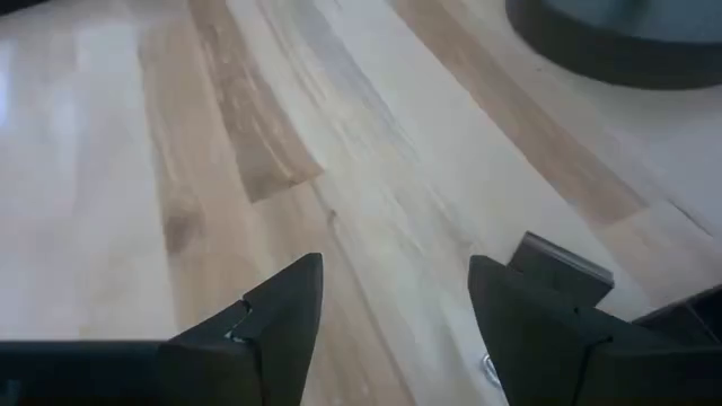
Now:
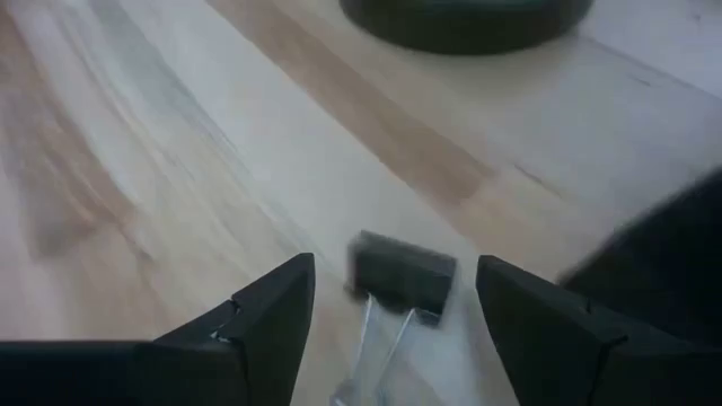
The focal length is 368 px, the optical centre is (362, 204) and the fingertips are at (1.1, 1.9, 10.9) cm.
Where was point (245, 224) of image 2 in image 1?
[415, 202]
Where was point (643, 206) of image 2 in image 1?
out of view
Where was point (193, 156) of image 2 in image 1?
[370, 134]
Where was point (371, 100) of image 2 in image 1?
[528, 111]
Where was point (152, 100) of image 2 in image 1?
[335, 80]
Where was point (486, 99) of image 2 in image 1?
[642, 130]
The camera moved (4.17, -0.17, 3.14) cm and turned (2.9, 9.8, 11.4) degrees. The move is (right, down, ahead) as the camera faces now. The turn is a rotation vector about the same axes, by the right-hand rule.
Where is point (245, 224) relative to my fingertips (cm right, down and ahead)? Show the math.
Match in image 1: (415, 202)
Lens distortion: small
Corrected for the turn = (415, 202) rotated by (-2.9, -9.8, -11.4) degrees = (353, 216)
Shift in x = 353 - 245 = 108 px
Pixels from centre = 353 - 362 = -9 px
Depth = (focal length * move right - pixels from centre * move ahead) / shift = (368 * 4.17 - (-9) * 3.14) / 108 = (1534.56 - (-28.26)) / 108 = 1562.82 / 108 = 14.5 cm
Right of the camera = (x - centre x) * depth / focal length = (245 - 362) * 14.5 / 368 = -4.6 cm
Down from the camera = (y - centre y) * depth / focal length = (224 - 204) * 14.5 / 368 = 0.8 cm
From the fingertips = (right, down, depth) - fingertips = (-4.6, 0.8, 14.5) - (1.1, 1.9, 10.9) = (-5.7, -1.1, 3.6) cm
Would closing now pinch that exact spot? no
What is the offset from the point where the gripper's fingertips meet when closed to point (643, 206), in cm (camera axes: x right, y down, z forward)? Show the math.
Match in image 1: out of view, so can't triangulate
Depth by eye ≈ 13.4 cm
Right of the camera ≈ 10.4 cm
Down from the camera ≈ 0.1 cm
From the fingertips = (right, down, depth) - fingertips = (10.4, 0.1, 13.4) - (1.1, 1.9, 10.9) = (9.3, -1.8, 2.5) cm
Would closing now pinch that exact spot? no
